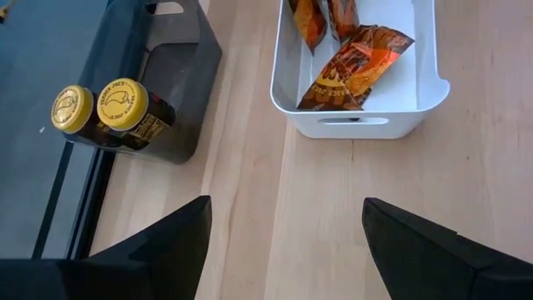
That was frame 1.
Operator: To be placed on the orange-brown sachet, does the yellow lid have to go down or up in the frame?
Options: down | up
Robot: up
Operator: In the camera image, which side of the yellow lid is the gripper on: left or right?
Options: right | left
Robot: right
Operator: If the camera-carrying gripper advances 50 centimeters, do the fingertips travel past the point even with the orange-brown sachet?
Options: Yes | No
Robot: Yes
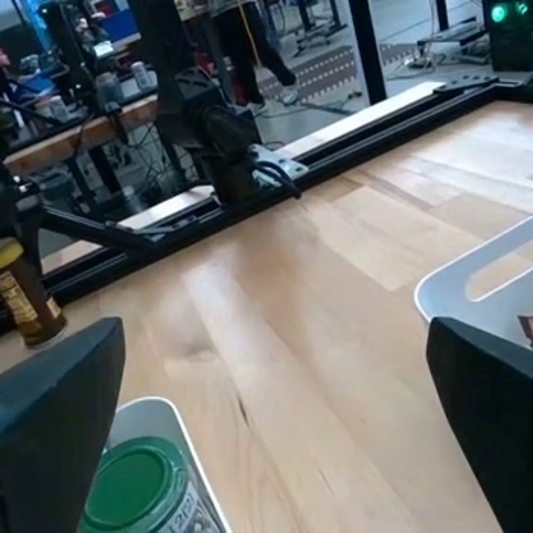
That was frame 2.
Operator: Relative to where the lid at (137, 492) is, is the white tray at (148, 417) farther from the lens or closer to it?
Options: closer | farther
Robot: farther
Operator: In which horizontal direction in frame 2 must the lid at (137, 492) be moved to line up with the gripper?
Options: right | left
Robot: right
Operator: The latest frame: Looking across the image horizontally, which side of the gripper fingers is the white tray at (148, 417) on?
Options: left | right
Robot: left
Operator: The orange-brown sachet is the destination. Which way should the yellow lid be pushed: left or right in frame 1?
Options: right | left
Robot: right
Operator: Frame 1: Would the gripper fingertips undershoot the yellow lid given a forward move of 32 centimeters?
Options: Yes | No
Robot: No
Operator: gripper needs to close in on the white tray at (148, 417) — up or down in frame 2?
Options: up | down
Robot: down
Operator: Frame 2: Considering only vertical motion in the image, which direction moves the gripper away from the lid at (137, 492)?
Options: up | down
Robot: up
